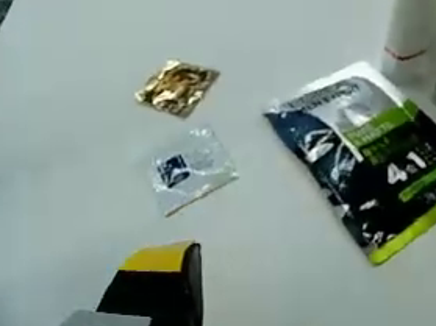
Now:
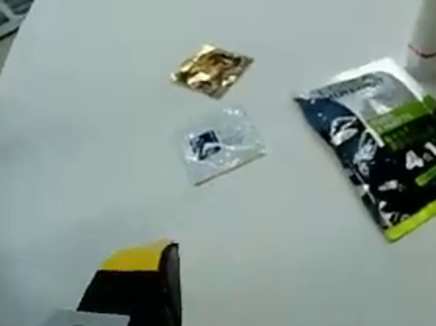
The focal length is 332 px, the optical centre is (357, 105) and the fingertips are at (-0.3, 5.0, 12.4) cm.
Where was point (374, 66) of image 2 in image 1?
[348, 71]
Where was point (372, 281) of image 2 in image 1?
[360, 309]
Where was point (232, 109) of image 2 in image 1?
[199, 130]
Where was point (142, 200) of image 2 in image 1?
[115, 234]
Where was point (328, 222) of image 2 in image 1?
[309, 248]
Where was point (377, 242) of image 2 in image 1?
[361, 267]
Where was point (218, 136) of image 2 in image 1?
[186, 161]
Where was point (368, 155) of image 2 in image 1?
[345, 171]
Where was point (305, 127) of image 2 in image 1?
[277, 144]
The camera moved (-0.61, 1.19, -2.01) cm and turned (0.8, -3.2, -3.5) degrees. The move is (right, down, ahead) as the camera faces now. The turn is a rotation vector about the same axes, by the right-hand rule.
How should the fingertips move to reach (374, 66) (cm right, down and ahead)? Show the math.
In image 1: (348, 71)
Lens distortion: small
Corrected for the turn = (348, 71) rotated by (-0.8, 3.2, 3.5) degrees = (368, 76)
Disparity in y = 76 - 66 = 10 px
Pixels from centre = 76 - 105 = -29 px
Depth = (focal length * move down - pixels from centre * move ahead) / disparity = (332 * 1.19 - (-29) * (-2.01)) / 10 = (395.08 - 58.29) / 10 = 336.79 / 10 = 33.7 cm
Right of the camera = (x - centre x) * depth / focal length = (374 - 357) * 33.7 / 332 = 1.7 cm
Down from the camera = (y - centre y) * depth / focal length = (66 - 105) * 33.7 / 332 = -4.0 cm
Offset = (right, down, depth) - fingertips = (1.7, -4.0, 33.7) - (-0.3, 5.0, 12.4) = (2.0, -9.0, 21.3) cm
Between the fingers? no
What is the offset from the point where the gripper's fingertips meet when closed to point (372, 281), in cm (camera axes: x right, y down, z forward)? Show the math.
In image 1: (360, 309)
Lens distortion: too large to triangulate
Estimated depth ≈ 19.1 cm
Right of the camera ≈ 1.0 cm
Down from the camera ≈ 11.3 cm
Offset = (right, down, depth) - fingertips = (1.0, 11.3, 19.1) - (-0.3, 5.0, 12.4) = (1.3, 6.3, 6.7) cm
Between the fingers? no
